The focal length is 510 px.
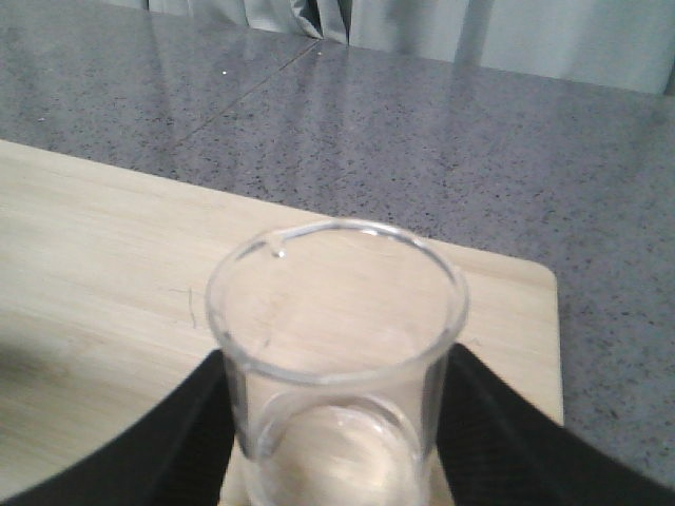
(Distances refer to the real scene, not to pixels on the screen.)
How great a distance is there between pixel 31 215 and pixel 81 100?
174 mm

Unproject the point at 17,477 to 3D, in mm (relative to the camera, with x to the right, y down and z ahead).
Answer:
(-80, 58, 129)

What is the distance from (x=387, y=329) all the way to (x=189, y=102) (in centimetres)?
29.2

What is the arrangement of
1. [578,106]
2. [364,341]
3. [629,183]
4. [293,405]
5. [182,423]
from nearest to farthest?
[182,423], [293,405], [364,341], [629,183], [578,106]

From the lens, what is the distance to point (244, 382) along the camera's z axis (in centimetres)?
10.4

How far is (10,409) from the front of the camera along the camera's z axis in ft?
0.47

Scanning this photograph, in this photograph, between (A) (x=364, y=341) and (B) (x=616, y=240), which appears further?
(B) (x=616, y=240)

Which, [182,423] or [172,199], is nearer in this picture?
[182,423]

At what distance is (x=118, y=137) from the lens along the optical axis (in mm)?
319

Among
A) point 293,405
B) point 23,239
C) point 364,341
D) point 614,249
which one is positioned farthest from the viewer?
point 614,249

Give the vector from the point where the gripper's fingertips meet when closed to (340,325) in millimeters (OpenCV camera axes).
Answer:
(-1, -10, 15)

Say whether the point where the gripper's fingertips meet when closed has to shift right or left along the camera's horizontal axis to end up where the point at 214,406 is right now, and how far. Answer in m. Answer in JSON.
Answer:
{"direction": "left", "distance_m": 0.024}

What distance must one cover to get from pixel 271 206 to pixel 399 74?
269 millimetres

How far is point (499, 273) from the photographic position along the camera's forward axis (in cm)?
20.7

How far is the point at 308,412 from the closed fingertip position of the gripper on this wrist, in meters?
0.02

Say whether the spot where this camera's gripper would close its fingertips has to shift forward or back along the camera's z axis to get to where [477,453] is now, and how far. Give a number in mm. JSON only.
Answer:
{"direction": "back", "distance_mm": 28}

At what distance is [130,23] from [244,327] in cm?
50.2

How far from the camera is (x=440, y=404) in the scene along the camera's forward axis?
11.1 cm

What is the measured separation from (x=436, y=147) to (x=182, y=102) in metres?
0.18

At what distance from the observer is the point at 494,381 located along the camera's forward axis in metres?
0.10

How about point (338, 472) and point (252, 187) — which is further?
point (252, 187)

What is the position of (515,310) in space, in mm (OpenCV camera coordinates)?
(64, 25, 190)

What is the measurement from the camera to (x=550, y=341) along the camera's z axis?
17.9 centimetres

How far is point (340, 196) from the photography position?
11.11 inches

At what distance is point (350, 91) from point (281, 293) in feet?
1.04

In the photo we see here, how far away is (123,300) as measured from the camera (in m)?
0.18

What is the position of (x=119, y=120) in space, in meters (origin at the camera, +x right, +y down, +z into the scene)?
(-0.144, -0.079, 0.338)
